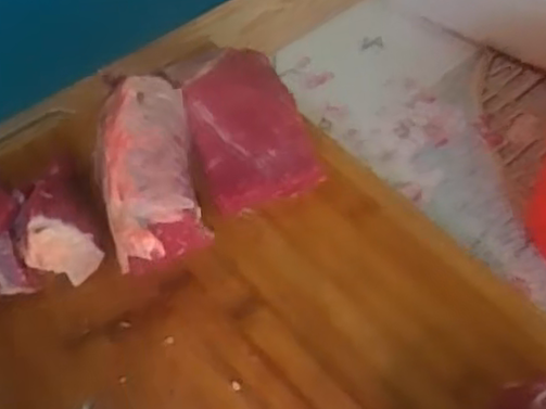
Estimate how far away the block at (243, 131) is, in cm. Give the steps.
Edge pixels: (220, 49), (271, 204)
True span ≈ 11.3 cm
Span in pixels = √((271 - 220)² + (204 - 49)²) = 163 px
Focal length ≈ 760 px
Distance = focal length · true span / span in pixels = 760 · 11.3 / 163 = 52.7 cm
